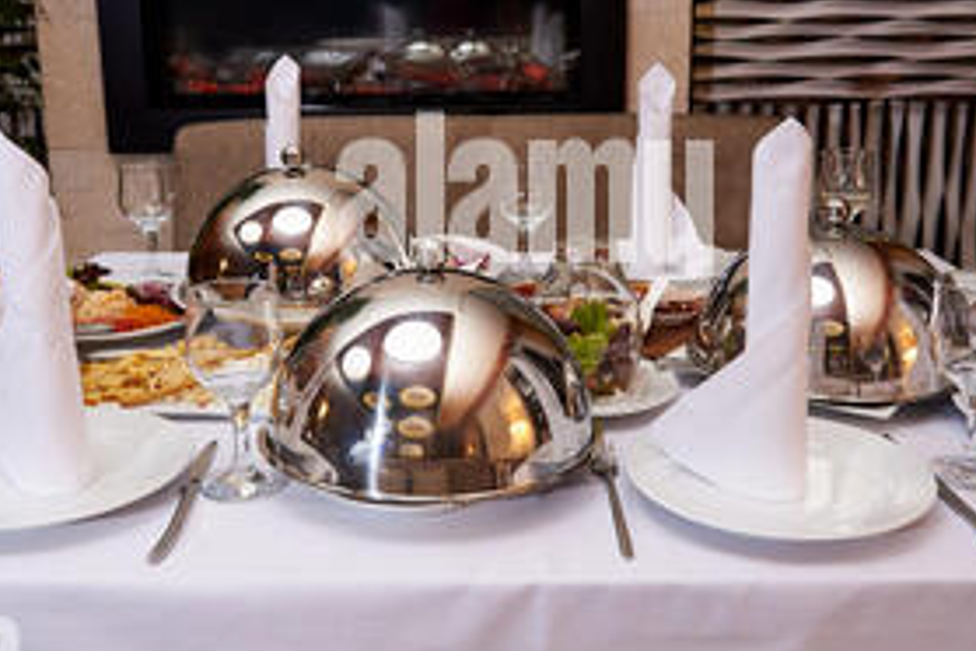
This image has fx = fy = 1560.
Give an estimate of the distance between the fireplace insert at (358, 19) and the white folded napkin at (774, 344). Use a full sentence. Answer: The fireplace insert at (358, 19) and the white folded napkin at (774, 344) sit about 2.6 m from each other.
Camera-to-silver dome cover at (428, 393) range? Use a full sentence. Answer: From the viewpoint of this photo, the silver dome cover at (428, 393) is 1.2 m away.
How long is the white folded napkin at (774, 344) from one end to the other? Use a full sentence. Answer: End to end, the white folded napkin at (774, 344) spans about 0.3 m.
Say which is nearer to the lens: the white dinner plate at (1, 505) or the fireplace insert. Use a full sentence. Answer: Between the white dinner plate at (1, 505) and the fireplace insert, the one that comes first in depth is the white dinner plate.
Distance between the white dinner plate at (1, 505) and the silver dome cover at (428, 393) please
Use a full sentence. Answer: The white dinner plate at (1, 505) and the silver dome cover at (428, 393) sit about 0.3 m from each other.
